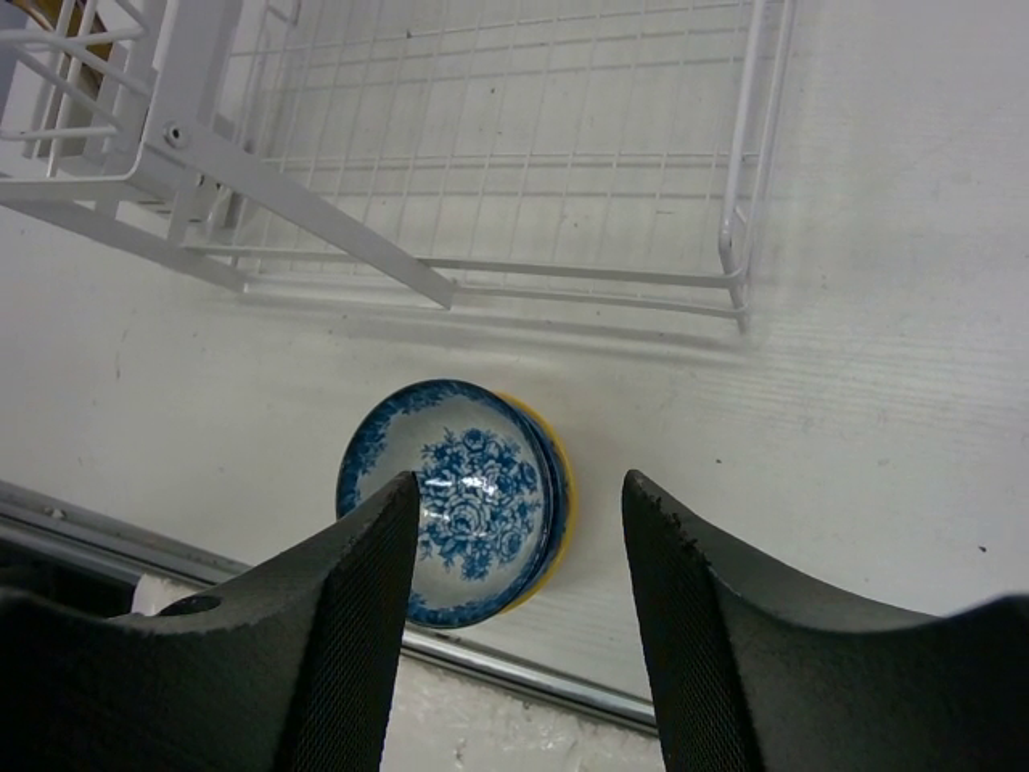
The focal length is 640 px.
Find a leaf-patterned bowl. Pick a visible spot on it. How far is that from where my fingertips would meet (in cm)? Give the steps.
Where the fingertips would meet: at (521, 472), depth ≈ 14.9 cm
Leaf-patterned bowl: at (476, 457), depth ≈ 34.7 cm
Ahead = object depth − fingertip depth = 34.7 − 14.9 = 19.8 cm
Right of the fingertips ≈ -2.6 cm
Down from the fingertips ≈ 1.6 cm
Straight-line distance = √(ahead² + right² + down²) = √(19.8² + (-2.6)² + 1.6²) = 20.0 cm
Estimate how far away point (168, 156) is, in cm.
17.6
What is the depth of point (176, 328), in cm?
50.7
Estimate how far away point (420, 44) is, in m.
0.457
